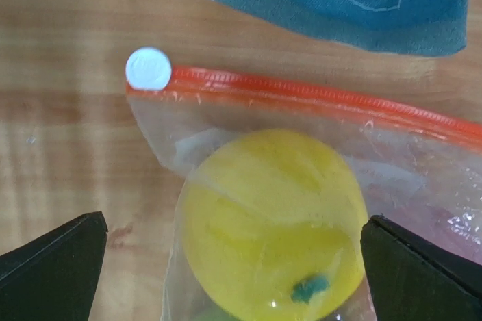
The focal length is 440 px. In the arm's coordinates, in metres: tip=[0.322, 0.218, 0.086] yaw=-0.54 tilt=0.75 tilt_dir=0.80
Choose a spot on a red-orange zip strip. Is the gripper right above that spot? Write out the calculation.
Red-orange zip strip: at (221, 87)
Where the gripper would land: (213, 204)
Gap right in the image ≈ 0.010 m
Gap up in the image ≈ 0.050 m
Image right, in the arm's axes = (cos(yaw), sin(yaw)) = (cos(-0.54), sin(-0.54)) = (0.858, -0.514)
Image up, in the arm's axes = (-sin(yaw), cos(yaw)) = (0.514, 0.858)
Move = gap right × image right + gap up × image up = 0.010 × (0.858, -0.514) + 0.050 × (0.514, 0.858) = (0.034, 0.038) m
New position = tip + move = (0.322, 0.218) + (0.034, 0.038) = (0.356, 0.256) m
Length of the move = √(0.034² + 0.038²) = 0.051 m
Lined up (within 0.02 m)? 0.051 ≥ 0.02, so no
